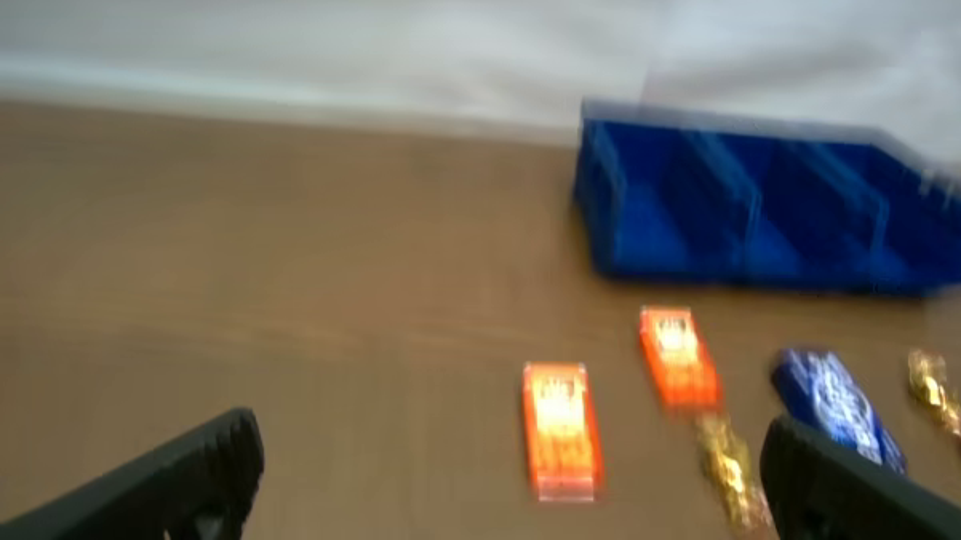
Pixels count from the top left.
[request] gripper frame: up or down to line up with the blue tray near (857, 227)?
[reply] Down.
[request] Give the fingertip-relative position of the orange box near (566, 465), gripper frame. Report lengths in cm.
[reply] 2.6 centimetres right, 13.6 centimetres down, 11.6 centimetres forward.
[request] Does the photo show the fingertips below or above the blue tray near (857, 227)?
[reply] Below.
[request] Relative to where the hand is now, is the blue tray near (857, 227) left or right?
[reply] Right.
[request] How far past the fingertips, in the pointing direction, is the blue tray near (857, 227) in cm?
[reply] 29.8 centimetres.
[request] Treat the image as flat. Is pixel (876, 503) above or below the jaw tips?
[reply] Below.
